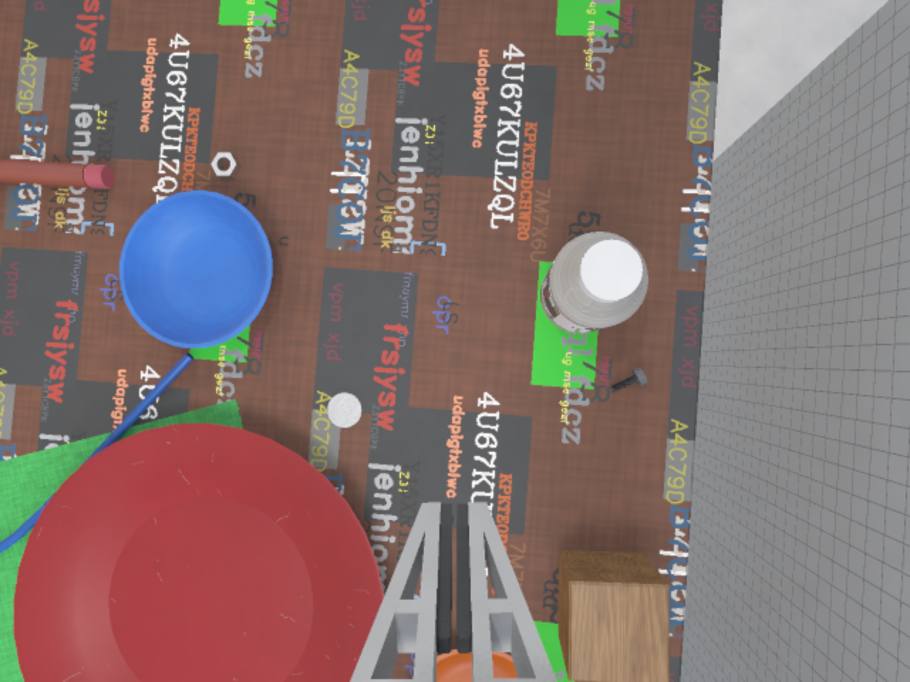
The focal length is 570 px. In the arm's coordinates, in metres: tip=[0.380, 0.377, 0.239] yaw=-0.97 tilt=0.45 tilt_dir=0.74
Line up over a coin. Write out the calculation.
Coin: at (344, 409)
Where the gripper would land: (483, 406)
Offset right in the picture ≈ -0.096 m
Offset up in the picture ≈ -0.002 m
Picture right, in the arm's axes = (cos(yaw), sin(yaw)) = (cos(-0.97), sin(-0.97)) = (0.565, -0.825)
Picture up, in the arm's axes = (-sin(yaw), cos(yaw)) = (0.825, 0.565)
Move = offset right × picture right + offset up × picture up = -0.096 × (0.565, -0.825) + (-0.002) × (0.825, 0.565) = (-0.056, 0.078) m
Target = tip + move = (0.380, 0.377) + (-0.056, 0.078) = (0.324, 0.455) m
Length of the move = √((-0.056)² + 0.078²) = 0.096 m
Lined up already (within 0.02 m)? 0.096 ≥ 0.02, so no
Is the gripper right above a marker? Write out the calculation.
Marker: at (56, 174)
Where the gripper would land: (483, 406)
Offset right in the picture ≈ -0.301 m
Offset up in the picture ≈ 0.166 m
Picture right, in the arm's axes = (cos(yaw), sin(yaw)) = (cos(-0.97), sin(-0.97)) = (0.565, -0.825)
Picture up, in the arm's axes = (-sin(yaw), cos(yaw)) = (0.825, 0.565)
Move = offset right × picture right + offset up × picture up = -0.301 × (0.565, -0.825) + 0.166 × (0.825, 0.565) = (-0.033, 0.342) m
Target = tip + move = (0.380, 0.377) + (-0.033, 0.342) = (0.347, 0.719) m
Length of the move = √((-0.033)² + 0.342²) = 0.344 m
Lined up (within 0.02 m)? 0.344 ≥ 0.02, so no
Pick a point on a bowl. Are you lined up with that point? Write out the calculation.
Bowl: at (195, 269)
Where the gripper would land: (483, 406)
Offset right in the picture ≈ -0.205 m
Offset up in the picture ≈ 0.098 m
Picture right, in the arm's axes = (cos(yaw), sin(yaw)) = (cos(-0.97), sin(-0.97)) = (0.565, -0.825)
Picture up, in the arm's axes = (-sin(yaw), cos(yaw)) = (0.825, 0.565)
Move = offset right × picture right + offset up × picture up = -0.205 × (0.565, -0.825) + 0.098 × (0.825, 0.565) = (-0.035, 0.224) m
Target = tip + move = (0.380, 0.377) + (-0.035, 0.224) = (0.345, 0.601) m
Length of the move = √((-0.035)² + 0.224²) = 0.227 m
Lined up (within 0.02 m)? 0.227 ≥ 0.02, so no
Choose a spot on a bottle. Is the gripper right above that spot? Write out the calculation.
Bottle: at (595, 283)
Where the gripper would land: (483, 406)
Offset right in the picture ≈ 0.057 m
Offset up in the picture ≈ 0.070 m
Picture right, in the arm's axes = (cos(yaw), sin(yaw)) = (cos(-0.97), sin(-0.97)) = (0.565, -0.825)
Picture up, in the arm's axes = (-sin(yaw), cos(yaw)) = (0.825, 0.565)
Move = offset right × picture right + offset up × picture up = 0.057 × (0.565, -0.825) + 0.070 × (0.825, 0.565) = (0.090, -0.007) m
Target = tip + move = (0.380, 0.377) + (0.090, -0.007) = (0.470, 0.370) m
Length of the move = √(0.090² + (-0.007)²) = 0.090 m
Lined up (within 0.02 m)? 0.090 ≥ 0.02, so no
